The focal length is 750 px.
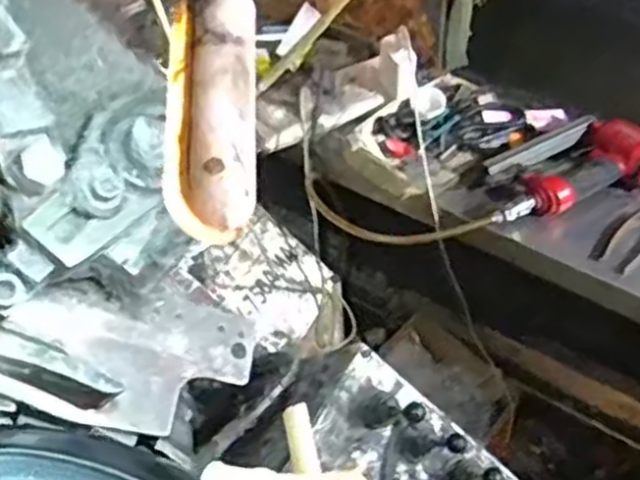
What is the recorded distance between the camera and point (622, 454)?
1.467 m

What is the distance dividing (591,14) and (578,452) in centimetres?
86.1

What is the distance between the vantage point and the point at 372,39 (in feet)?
3.792

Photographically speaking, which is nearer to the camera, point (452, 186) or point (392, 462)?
point (392, 462)

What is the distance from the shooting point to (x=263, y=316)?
1.072 meters

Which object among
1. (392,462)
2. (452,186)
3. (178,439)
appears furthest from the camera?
(452,186)

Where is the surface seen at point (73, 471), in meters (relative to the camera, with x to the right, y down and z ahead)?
(-0.130, 0.123, 0.396)

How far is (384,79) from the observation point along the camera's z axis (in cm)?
107.6

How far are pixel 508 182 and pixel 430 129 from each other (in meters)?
0.132

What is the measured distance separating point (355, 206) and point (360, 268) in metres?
0.522

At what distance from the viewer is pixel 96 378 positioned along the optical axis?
1.375 feet

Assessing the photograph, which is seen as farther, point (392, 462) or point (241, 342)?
point (392, 462)

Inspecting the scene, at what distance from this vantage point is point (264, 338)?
106.0 cm

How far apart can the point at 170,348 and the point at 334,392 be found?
13.36 inches

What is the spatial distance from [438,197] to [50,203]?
66.9 cm

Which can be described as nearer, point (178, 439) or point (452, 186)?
point (178, 439)

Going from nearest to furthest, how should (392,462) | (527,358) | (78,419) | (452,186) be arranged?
(78,419) < (392,462) < (452,186) < (527,358)

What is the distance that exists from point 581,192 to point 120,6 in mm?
755

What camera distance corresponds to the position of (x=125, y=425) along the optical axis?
0.456 metres

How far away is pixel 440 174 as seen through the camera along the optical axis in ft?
3.279

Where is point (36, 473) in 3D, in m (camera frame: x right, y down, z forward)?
(-0.146, 0.122, 0.388)

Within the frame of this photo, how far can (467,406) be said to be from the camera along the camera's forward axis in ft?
4.501

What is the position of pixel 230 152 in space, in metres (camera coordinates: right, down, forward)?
(-0.023, -0.022, 0.207)
